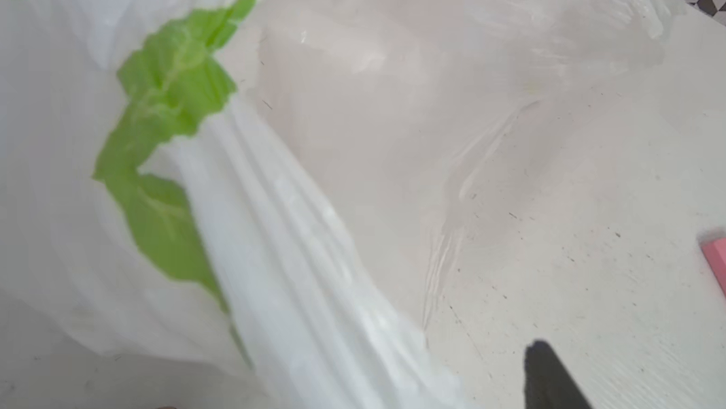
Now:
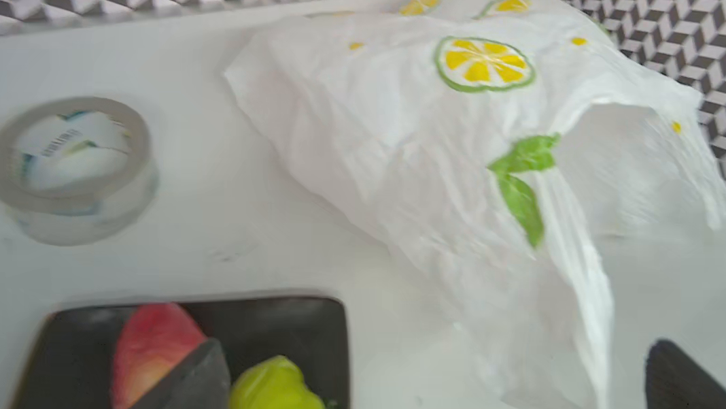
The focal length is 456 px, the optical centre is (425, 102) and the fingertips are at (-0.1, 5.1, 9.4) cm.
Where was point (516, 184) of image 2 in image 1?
[155, 191]
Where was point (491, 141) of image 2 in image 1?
[89, 98]
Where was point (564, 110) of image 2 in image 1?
out of view
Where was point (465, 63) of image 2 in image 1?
out of view
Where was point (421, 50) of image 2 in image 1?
out of view
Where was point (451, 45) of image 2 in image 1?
out of view
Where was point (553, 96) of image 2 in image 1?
out of view
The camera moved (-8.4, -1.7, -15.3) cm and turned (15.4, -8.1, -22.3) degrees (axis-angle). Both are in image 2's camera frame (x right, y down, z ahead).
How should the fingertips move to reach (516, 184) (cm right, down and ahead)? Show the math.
Match in image 1: (155, 191)
Lens distortion: small
With the camera's turn undone = (155, 191) rotated by (-15.4, 8.1, 22.3) degrees = (186, 213)
Disparity in x = 186 − 516 = -330 px
Pixels from centre = 186 − 425 = -239 px
Depth = (focal length × move right − pixels from centre × move ahead) ÷ disparity = (456 × (-8.4) − (-239) × (-15.3)) ÷ (-330) = (-3830.4 − 3656.7) ÷ (-330) = -7487.1 ÷ (-330) = 22.7 cm
Right of the camera ≈ 4.5 cm
Down from the camera ≈ 3.8 cm
From the fingertips = (right, down, depth) − fingertips = (4.5, 3.8, 22.7) − (-0.1, 5.1, 9.4) = (4.6, -1.3, 13.3) cm
Between the fingers? no
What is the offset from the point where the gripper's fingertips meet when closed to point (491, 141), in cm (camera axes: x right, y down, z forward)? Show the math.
Match in image 1: (89, 98)
Lens distortion: small
With the camera's turn undone = (89, 98) rotated by (-15.4, 8.1, 22.3) degrees = (180, 108)
Disparity in x = 180 − 491 = -311 px
Pixels from centre = 180 − 425 = -245 px
Depth = (focal length × move right − pixels from centre × move ahead) ÷ disparity = (456 × (-8.4) − (-245) × (-15.3)) ÷ (-311) = (-3830.4 − 3748.5) ÷ (-311) = -7578.9 ÷ (-311) = 24.4 cm
Right of the camera ≈ 3.5 cm
Down from the camera ≈ 1.9 cm
From the fingertips = (right, down, depth) − fingertips = (3.5, 1.9, 24.4) − (-0.1, 5.1, 9.4) = (3.6, -3.2, 15.0) cm
Between the fingers? no
